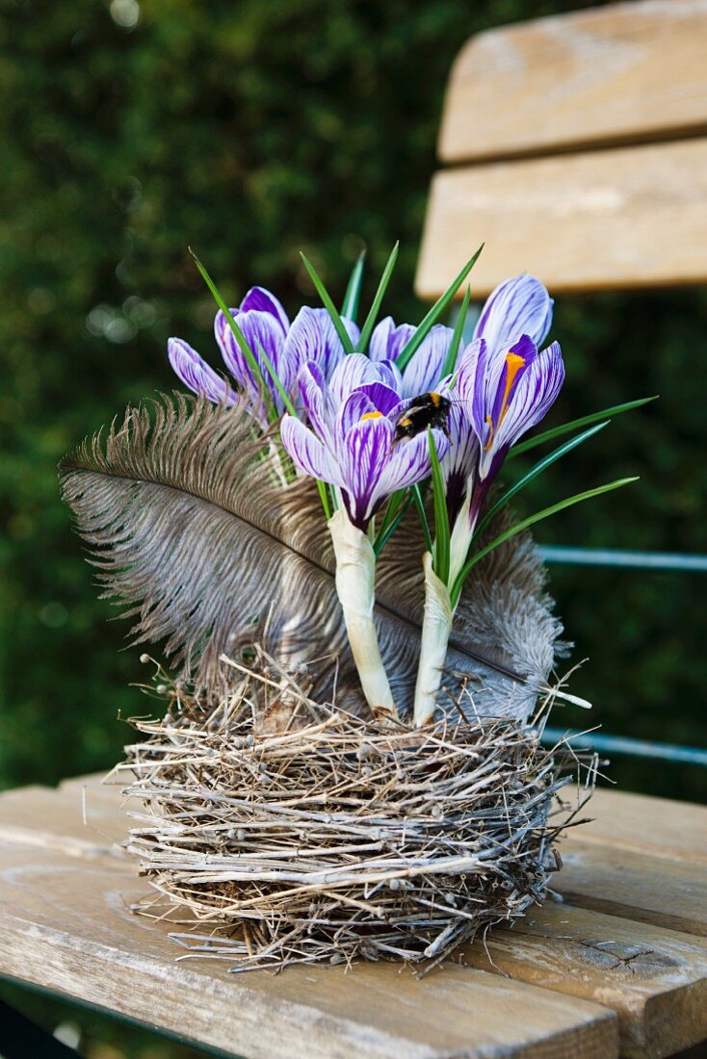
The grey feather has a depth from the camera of 538 mm.
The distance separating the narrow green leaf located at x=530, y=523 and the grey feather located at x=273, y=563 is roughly 76 mm.
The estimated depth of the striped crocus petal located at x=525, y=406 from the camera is 510 mm.
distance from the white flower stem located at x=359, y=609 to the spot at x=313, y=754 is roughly 45 mm
